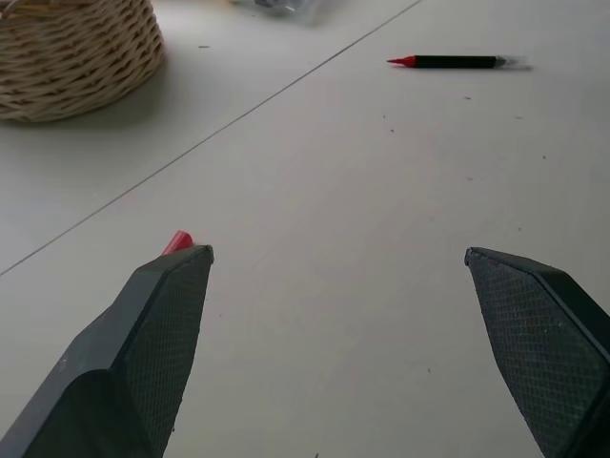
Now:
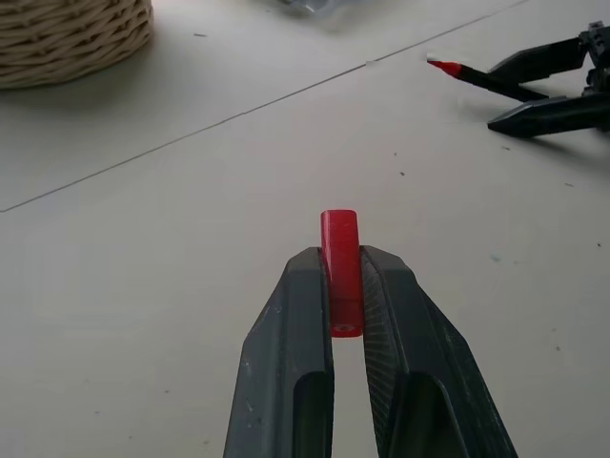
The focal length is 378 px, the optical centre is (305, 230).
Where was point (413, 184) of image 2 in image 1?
[400, 138]
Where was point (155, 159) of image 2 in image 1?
[199, 152]
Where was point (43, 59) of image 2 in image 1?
[95, 89]
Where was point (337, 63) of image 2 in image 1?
[322, 52]
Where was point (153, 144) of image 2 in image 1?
[194, 141]
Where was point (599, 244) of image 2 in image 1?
[544, 158]
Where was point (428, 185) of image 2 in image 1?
[411, 136]
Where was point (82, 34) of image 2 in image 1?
[121, 64]
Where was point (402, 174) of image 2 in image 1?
[390, 131]
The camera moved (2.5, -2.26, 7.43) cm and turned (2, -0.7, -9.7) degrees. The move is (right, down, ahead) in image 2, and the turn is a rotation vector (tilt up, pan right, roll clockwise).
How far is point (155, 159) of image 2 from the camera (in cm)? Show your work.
Same point in image 1: (199, 152)
Lens distortion: small
With the camera's turn undone = (199, 152) rotated by (-2, 0.7, 9.7) degrees = (218, 150)
Parallax in x = 218 - 155 = 63 px
Pixels from centre = 218 - 305 = -87 px
Depth = (focal length * move right - pixels from centre * move ahead) / parallax = (378 * 2.5 - (-87) * 7.43) / 63 = (945 - (-646.41)) / 63 = 1591.41 / 63 = 25.3 cm
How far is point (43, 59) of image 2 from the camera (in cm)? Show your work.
Same point in image 1: (95, 89)
Lens distortion: small
With the camera's turn undone = (95, 89) rotated by (-2, 0.7, 9.7) degrees = (129, 72)
Parallax in x = 129 - 43 = 86 px
Pixels from centre = 129 - 305 = -176 px
Depth = (focal length * move right - pixels from centre * move ahead) / parallax = (378 * 2.5 - (-176) * 7.43) / 86 = (945 - (-1307.68)) / 86 = 2252.68 / 86 = 26.2 cm
